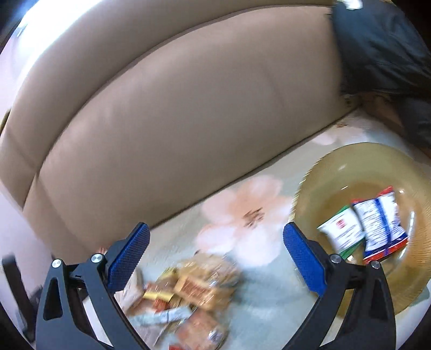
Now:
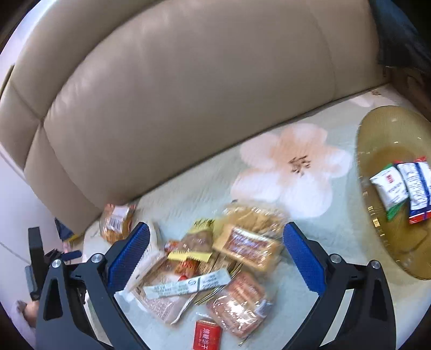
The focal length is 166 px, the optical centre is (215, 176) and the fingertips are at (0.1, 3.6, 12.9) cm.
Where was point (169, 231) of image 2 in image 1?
[148, 274]
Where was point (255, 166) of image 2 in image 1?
[214, 221]
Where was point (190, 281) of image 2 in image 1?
[162, 314]
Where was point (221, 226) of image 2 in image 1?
[180, 274]
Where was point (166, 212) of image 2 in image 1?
[146, 259]
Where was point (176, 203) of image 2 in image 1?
[153, 252]
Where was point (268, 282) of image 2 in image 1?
[220, 317]
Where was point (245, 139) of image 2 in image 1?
[208, 196]
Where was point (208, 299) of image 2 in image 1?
[176, 328]
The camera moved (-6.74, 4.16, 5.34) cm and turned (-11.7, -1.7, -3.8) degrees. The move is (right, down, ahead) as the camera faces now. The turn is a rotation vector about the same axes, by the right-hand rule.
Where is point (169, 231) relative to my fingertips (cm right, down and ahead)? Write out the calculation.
Same point in image 1: (148, 274)
Lens distortion: too large to triangulate
Depth by eye ≈ 28.6 cm
Right of the camera ≈ -8.6 cm
Down from the camera ≈ 10.2 cm
Offset = (right, down, depth) - fingertips = (-8.6, 10.2, 28.6) - (0.1, 3.6, 12.9) = (-8.7, 6.6, 15.7) cm
Would the fingertips close on that exact spot? no
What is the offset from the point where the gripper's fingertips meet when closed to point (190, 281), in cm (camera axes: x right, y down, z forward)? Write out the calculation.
Same point in image 1: (162, 314)
Lens distortion: too large to triangulate
Depth by eye ≈ 20.4 cm
Right of the camera ≈ -3.6 cm
Down from the camera ≈ 15.4 cm
Offset = (right, down, depth) - fingertips = (-3.6, 15.4, 20.4) - (0.1, 3.6, 12.9) = (-3.7, 11.8, 7.5) cm
Would the fingertips close on that exact spot? no
